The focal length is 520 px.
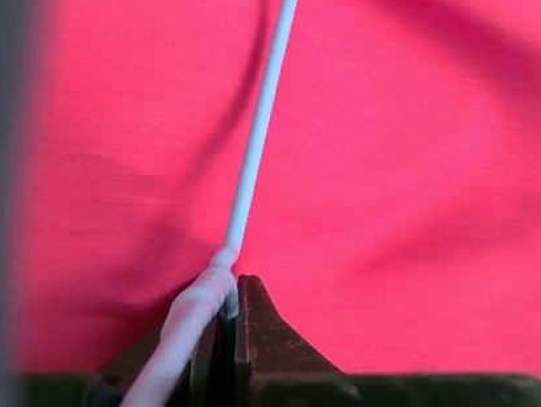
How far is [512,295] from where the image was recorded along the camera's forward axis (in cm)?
19.4

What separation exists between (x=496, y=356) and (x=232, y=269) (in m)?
0.110

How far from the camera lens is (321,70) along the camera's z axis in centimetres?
17.0

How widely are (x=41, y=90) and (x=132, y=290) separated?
57 mm

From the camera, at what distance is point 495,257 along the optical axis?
19.2 centimetres

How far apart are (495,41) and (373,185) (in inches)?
2.75

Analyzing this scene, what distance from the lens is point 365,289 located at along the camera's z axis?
0.175 m

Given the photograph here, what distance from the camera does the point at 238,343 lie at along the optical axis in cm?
9.0

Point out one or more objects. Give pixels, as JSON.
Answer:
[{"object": "hanger", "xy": [258, 125]}]

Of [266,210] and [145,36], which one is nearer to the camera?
[145,36]

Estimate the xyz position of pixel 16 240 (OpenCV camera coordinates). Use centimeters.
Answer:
(-6.5, 0.9, 12.9)

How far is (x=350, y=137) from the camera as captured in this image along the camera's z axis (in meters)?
0.173

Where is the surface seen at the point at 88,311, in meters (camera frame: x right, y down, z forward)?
(-0.049, 0.029, 0.135)

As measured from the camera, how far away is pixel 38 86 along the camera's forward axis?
13.0 cm

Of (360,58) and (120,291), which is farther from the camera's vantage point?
(360,58)

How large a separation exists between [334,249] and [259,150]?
0.043m

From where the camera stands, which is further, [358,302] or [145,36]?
[358,302]

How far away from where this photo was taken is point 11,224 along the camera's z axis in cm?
12.8
